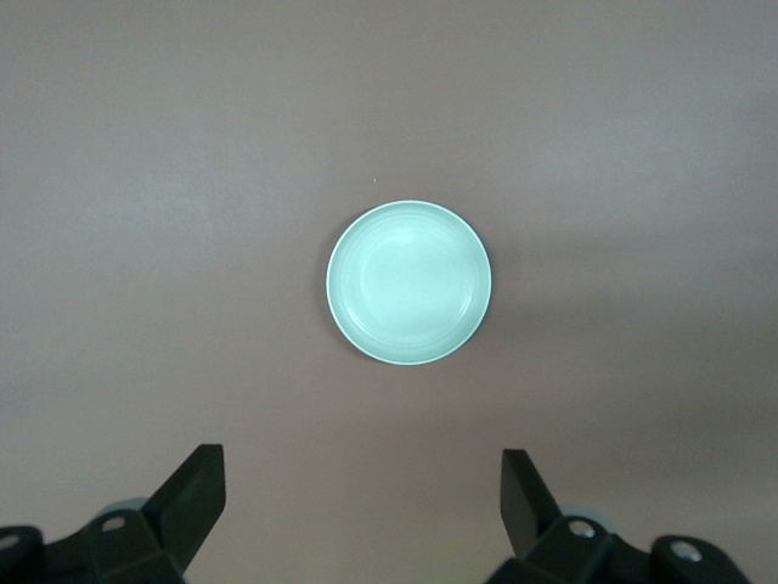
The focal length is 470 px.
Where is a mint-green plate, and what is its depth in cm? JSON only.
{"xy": [409, 274], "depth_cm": 52.9}
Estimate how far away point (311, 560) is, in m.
0.58
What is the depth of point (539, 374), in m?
0.55
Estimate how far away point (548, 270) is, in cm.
52.6
